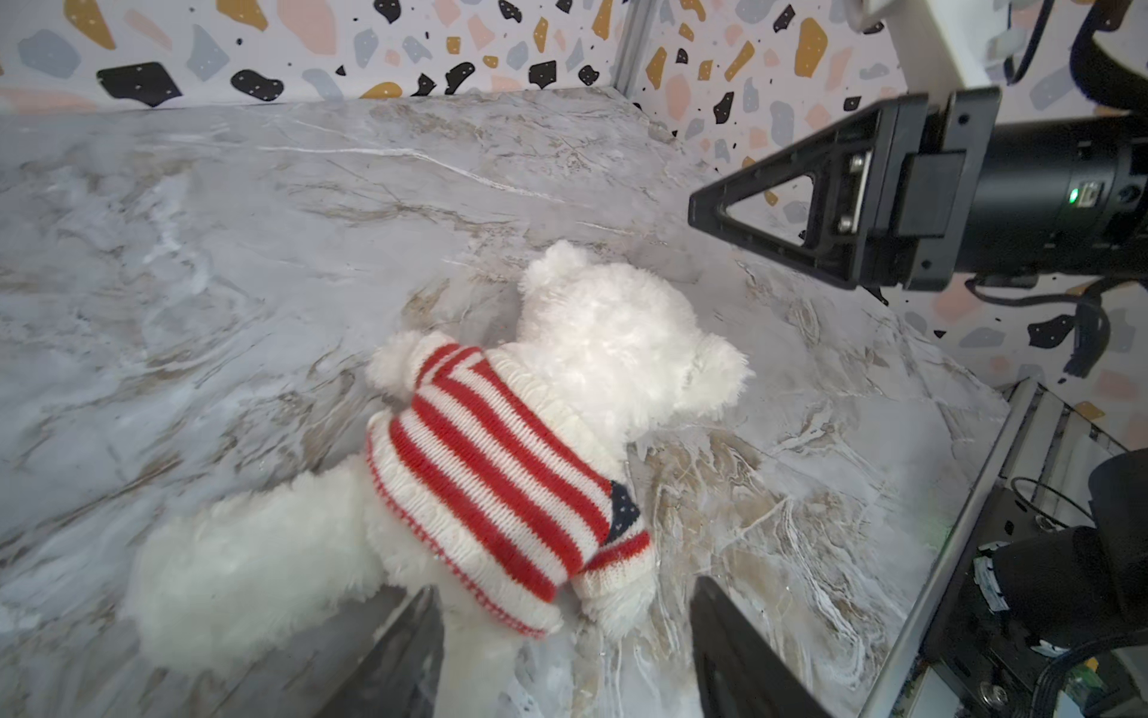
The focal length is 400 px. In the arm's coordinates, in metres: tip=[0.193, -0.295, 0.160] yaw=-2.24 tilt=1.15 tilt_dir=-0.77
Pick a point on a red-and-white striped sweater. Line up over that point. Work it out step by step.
Red-and-white striped sweater: at (500, 480)
Where the gripper would land: (505, 665)
Error right in the image: about -0.013 m
Error up in the image: about 0.058 m
Image right, in the arm's axes = (cos(yaw), sin(yaw)) = (cos(-2.24), sin(-2.24)) = (-0.620, -0.784)
Image up, in the arm's axes = (-sin(yaw), cos(yaw)) = (0.784, -0.620)
Move = error right * image right + error up * image up = -0.013 * (-0.620, -0.784) + 0.058 * (0.784, -0.620) = (0.054, -0.026) m
Target = tip + move = (0.193, -0.295) + (0.054, -0.026) = (0.247, -0.321) m
Length of the move = sqrt(0.054^2 + (-0.026)^2) = 0.060 m
Lined up before the move (within 0.02 m)? 0.060 >= 0.02, so no
